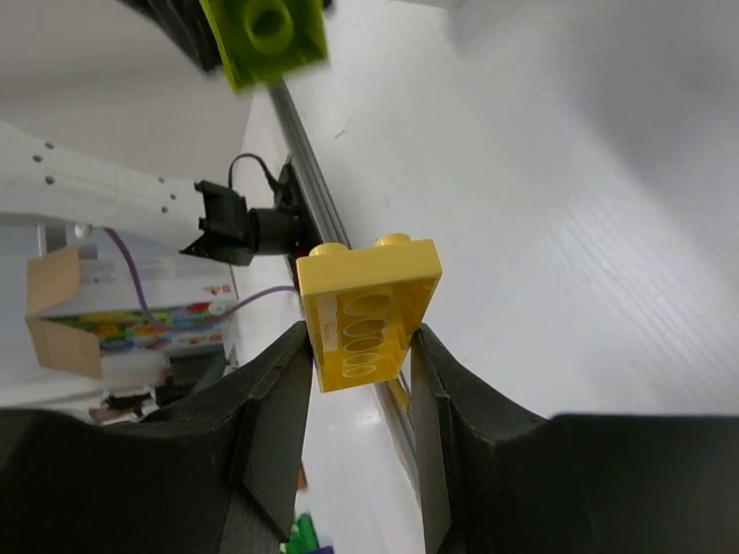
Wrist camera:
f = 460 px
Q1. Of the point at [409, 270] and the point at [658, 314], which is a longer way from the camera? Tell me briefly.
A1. The more distant is the point at [658, 314].

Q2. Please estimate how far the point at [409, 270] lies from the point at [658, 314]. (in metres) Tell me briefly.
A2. I get 0.178 meters.

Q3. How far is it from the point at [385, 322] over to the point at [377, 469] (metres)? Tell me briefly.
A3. About 0.392 meters.

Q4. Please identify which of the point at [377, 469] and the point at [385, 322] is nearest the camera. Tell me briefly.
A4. The nearer one is the point at [385, 322].

